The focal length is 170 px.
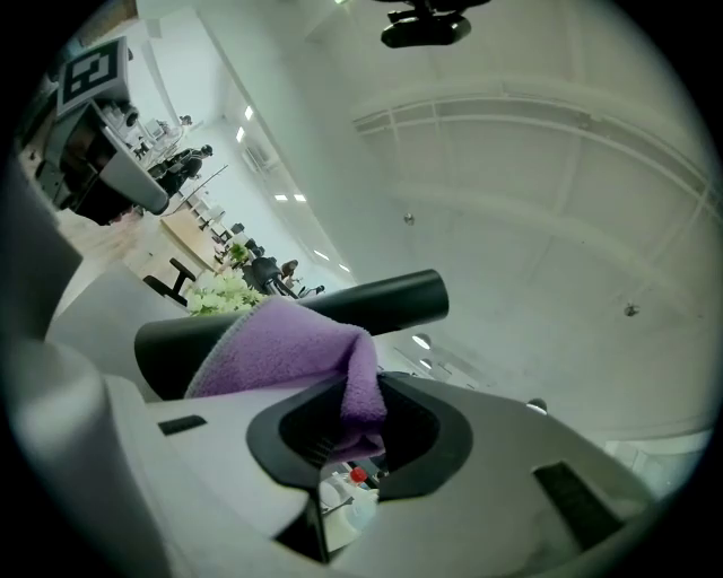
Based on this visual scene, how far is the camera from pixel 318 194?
2410 mm

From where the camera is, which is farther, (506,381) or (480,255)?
(506,381)

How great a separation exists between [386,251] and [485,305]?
2488 millimetres

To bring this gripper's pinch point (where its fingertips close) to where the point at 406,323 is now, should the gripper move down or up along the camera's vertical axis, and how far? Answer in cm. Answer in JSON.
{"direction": "up", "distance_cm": 2.3}

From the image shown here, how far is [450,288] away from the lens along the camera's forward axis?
3.679m

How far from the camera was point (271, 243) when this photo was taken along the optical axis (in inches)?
256.66

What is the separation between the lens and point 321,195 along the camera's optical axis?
2444mm

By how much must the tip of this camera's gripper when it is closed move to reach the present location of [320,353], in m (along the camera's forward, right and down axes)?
(0.001, -0.021, -0.007)

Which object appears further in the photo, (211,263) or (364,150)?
(364,150)

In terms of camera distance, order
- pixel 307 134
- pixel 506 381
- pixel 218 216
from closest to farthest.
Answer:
pixel 218 216 < pixel 307 134 < pixel 506 381

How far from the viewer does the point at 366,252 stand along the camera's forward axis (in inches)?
140.06

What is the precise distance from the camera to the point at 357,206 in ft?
9.414

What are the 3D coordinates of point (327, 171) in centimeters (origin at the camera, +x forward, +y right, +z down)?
(226.0, -52.9, -171.2)

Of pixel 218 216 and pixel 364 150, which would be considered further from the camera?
pixel 364 150

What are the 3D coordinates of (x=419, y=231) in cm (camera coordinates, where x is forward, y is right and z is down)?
(322.8, 114.3, -105.7)

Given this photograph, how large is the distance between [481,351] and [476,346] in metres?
0.281

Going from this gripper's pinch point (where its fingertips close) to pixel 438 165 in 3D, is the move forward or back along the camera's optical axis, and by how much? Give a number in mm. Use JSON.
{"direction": "forward", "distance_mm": 1882}

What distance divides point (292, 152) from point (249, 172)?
197.70 inches

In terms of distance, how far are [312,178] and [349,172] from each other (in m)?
0.628

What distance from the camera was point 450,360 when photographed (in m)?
5.180

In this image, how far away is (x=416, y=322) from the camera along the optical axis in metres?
0.128

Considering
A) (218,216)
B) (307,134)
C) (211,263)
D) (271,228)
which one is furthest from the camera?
(271,228)

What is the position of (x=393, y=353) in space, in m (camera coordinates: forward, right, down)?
(6.586, 1.273, 2.808)

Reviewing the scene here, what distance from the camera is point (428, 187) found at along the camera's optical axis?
2394 millimetres

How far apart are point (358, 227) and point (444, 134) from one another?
80.29 inches

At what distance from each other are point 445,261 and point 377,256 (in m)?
1.455

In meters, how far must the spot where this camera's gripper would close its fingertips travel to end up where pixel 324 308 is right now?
0.046
